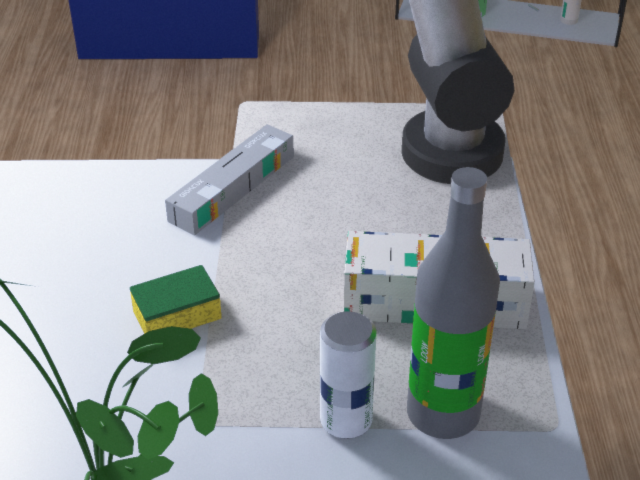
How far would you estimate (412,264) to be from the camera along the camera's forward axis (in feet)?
3.942

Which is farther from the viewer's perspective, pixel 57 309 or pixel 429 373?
pixel 57 309

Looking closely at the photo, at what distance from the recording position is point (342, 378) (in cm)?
104.9

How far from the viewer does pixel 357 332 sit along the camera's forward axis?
1038mm

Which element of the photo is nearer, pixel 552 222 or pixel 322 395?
pixel 322 395

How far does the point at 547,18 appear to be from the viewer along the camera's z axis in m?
3.179

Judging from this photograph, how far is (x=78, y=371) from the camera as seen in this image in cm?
118.2

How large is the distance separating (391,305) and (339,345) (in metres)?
0.203

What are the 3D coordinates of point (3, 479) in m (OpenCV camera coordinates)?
(-0.307, 0.232, 1.075)

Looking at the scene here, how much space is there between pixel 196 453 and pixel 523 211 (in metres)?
0.534

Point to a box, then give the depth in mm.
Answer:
(229, 179), 1374 mm

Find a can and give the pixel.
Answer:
(347,374)

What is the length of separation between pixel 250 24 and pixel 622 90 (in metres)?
0.997

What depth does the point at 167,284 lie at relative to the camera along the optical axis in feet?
4.025

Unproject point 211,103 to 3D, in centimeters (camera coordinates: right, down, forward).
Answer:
(-28.0, -35.3, 286.4)

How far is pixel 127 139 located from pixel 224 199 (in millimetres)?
1432

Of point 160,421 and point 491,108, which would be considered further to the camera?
point 491,108

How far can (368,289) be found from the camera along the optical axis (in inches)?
47.44

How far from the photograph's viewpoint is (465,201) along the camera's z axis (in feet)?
3.091
